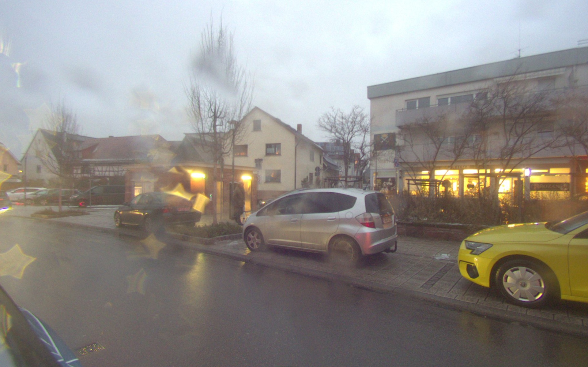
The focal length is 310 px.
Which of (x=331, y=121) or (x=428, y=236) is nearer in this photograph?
(x=428, y=236)

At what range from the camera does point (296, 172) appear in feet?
102

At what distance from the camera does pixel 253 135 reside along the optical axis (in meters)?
32.1

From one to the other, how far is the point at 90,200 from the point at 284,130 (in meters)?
18.1

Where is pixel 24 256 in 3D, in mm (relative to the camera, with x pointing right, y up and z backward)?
(-5974, -1630, -6895)

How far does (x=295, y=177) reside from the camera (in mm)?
30860

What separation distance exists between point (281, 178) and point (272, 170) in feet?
4.45

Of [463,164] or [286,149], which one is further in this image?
[286,149]

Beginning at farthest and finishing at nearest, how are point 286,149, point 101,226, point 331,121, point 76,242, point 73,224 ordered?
point 286,149, point 73,224, point 101,226, point 331,121, point 76,242

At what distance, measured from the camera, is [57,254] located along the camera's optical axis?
23.6 feet

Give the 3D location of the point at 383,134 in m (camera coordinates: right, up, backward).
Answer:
(8.10, 3.98, -26.24)

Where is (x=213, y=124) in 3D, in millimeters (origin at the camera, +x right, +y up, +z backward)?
(-2429, 1806, -9840)

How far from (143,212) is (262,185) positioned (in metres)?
21.0

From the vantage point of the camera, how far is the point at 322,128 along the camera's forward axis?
39.9 ft

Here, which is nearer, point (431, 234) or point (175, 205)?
point (431, 234)

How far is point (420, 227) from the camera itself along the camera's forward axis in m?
8.93

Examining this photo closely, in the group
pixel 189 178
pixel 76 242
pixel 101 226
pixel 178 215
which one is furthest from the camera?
pixel 189 178

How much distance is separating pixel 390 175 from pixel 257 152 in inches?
534

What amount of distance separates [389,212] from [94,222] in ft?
47.7

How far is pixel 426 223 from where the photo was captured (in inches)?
345

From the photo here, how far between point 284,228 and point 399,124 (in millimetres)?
20163

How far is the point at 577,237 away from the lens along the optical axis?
3.61 metres

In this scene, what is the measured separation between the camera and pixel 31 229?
12392 mm
